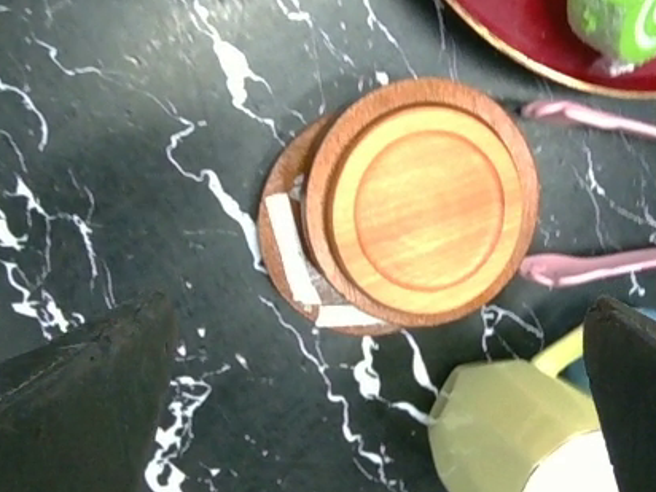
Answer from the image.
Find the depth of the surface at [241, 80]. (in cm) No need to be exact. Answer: 31 cm
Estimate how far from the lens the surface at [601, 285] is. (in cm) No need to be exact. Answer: 37 cm
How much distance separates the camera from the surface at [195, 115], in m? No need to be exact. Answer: 0.30 m
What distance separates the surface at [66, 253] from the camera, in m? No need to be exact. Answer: 0.31 m
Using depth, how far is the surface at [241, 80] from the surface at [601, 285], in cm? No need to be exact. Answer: 22 cm
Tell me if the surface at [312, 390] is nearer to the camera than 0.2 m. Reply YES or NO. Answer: NO
